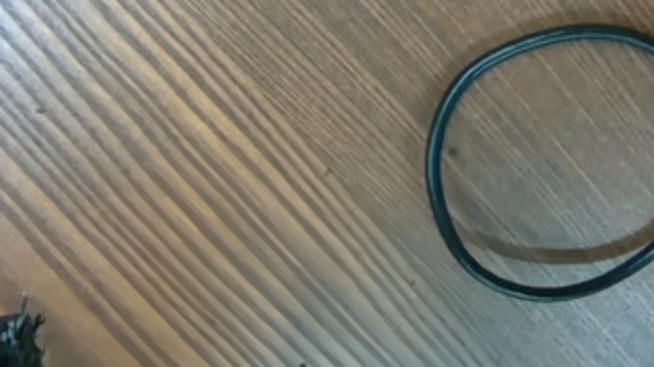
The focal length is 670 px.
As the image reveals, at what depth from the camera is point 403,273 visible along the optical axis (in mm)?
271

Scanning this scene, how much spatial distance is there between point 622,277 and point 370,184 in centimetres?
10.6

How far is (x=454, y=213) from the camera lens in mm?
260

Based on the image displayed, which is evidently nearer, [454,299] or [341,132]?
[341,132]

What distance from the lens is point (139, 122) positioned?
0.248m

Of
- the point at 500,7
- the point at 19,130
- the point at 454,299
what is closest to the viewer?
the point at 500,7

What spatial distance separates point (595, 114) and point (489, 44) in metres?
0.049

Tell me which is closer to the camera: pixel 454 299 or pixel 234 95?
pixel 234 95

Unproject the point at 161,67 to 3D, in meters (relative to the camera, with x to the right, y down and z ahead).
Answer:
(-0.058, -0.042, 0.240)

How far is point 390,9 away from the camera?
23.0cm

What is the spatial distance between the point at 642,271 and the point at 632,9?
0.354ft

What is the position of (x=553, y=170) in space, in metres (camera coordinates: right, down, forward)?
(0.087, -0.005, 0.252)

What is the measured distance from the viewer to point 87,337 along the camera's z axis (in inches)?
11.24

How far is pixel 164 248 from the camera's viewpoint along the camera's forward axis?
269 millimetres

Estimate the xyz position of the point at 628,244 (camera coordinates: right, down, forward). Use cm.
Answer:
(12.1, 2.4, 26.4)

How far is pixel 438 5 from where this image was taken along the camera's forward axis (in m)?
0.229

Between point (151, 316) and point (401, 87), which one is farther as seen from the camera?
point (151, 316)

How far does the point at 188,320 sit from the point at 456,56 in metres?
0.151

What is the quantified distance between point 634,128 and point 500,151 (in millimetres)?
51

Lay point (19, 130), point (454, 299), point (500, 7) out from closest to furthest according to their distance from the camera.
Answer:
point (500, 7)
point (19, 130)
point (454, 299)

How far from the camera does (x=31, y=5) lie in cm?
23.2

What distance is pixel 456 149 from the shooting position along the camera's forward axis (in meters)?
0.250

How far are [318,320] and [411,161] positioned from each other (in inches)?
3.08
